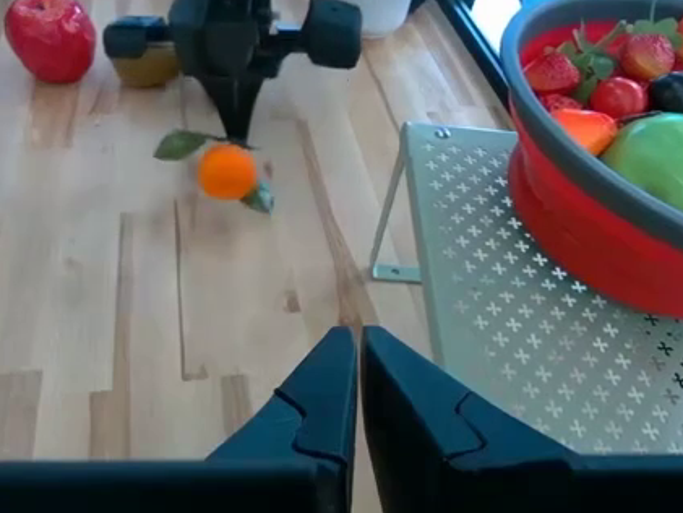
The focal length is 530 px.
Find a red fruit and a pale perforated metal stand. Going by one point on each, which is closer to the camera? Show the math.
Red fruit: pixel (554, 75), depth ≈ 25.7 cm
Pale perforated metal stand: pixel (625, 380), depth ≈ 22.5 cm
Compare the depths: 22.5 < 25.7
Closer to the camera: pale perforated metal stand
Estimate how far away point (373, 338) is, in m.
0.098
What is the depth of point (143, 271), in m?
0.394
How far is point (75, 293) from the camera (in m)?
0.377
